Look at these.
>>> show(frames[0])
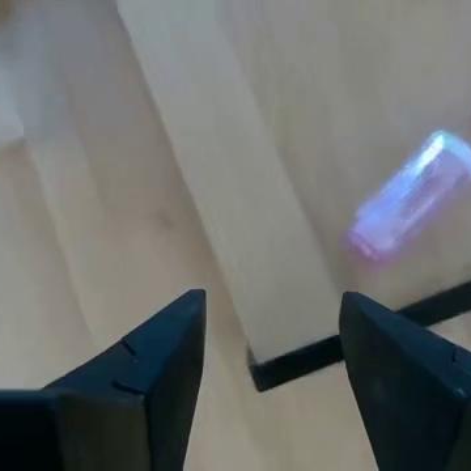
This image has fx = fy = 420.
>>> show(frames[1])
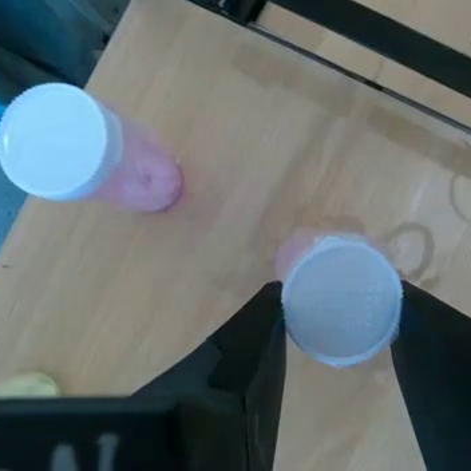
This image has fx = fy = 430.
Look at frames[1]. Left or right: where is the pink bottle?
right

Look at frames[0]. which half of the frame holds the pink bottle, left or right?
right

